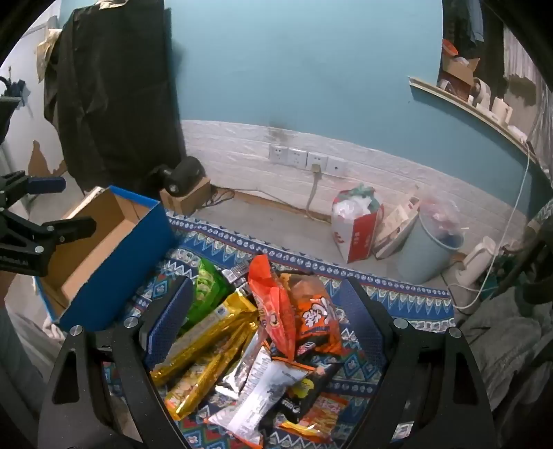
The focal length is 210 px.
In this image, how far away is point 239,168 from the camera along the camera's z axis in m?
1.031

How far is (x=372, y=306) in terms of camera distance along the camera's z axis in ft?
0.265

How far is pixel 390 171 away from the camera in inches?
28.94

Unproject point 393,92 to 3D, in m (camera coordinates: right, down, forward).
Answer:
(0.436, -0.456, 0.540)

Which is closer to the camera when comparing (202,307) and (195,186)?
(202,307)

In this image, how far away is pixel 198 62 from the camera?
2.325 feet

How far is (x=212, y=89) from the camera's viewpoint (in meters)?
0.789

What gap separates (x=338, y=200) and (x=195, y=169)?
28.65 inches

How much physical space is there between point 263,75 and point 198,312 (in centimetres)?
81.3

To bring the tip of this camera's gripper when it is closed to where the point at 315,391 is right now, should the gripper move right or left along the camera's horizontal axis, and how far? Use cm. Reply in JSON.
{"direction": "right", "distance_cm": 6.1}

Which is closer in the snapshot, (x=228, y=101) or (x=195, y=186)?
(x=228, y=101)

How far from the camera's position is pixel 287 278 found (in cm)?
32.1

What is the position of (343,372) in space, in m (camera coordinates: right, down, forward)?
(0.123, 0.240, 0.268)

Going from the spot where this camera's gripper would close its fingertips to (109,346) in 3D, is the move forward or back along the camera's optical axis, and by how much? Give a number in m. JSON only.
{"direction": "back", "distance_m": 0.076}

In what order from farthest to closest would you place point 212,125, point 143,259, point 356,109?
point 212,125
point 356,109
point 143,259

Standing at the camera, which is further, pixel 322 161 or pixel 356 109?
pixel 322 161

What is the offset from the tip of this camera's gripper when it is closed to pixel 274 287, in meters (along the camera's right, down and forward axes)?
(0.008, 0.049, 0.146)

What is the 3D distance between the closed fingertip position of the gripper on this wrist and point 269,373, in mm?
164

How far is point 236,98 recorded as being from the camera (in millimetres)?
788

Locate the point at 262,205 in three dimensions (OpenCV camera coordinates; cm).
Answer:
(-2.8, -9.5, 110.4)

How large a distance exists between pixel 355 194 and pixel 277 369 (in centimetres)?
70.0

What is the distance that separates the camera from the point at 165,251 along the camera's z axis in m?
0.416

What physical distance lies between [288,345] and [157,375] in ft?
0.629

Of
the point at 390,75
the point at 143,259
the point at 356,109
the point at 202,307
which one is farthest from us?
the point at 356,109

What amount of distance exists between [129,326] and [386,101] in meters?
0.841

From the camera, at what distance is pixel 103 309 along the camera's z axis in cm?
26.8

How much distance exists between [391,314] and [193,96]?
1102 millimetres
